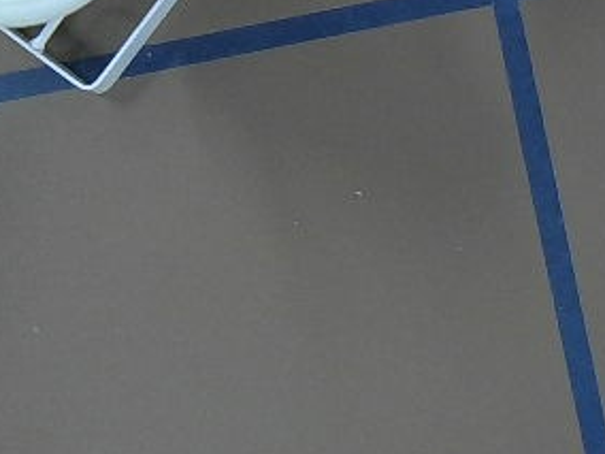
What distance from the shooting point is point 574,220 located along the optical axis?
14.18 inches

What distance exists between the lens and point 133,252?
0.37 m

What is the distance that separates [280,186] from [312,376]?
0.07 meters

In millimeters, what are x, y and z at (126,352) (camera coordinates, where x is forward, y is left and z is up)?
(377, 63, -46)

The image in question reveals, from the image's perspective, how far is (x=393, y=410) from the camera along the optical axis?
1.212 feet

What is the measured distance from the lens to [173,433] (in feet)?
1.24

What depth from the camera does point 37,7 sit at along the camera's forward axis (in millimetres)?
219

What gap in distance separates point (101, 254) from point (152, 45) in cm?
7.9

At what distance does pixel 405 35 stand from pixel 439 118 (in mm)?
33

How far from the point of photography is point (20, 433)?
0.38 metres

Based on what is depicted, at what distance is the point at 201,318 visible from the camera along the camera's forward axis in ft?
1.23

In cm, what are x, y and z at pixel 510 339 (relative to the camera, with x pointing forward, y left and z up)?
(36.4, -7.7, -4.2)

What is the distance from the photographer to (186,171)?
0.37 meters

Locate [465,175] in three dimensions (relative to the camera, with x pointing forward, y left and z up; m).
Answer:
(0.363, -0.060, 0.019)

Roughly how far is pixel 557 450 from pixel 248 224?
0.14 meters

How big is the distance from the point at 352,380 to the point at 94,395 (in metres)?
0.09

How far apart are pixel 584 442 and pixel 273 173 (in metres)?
0.15

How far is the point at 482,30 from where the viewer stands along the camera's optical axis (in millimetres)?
359
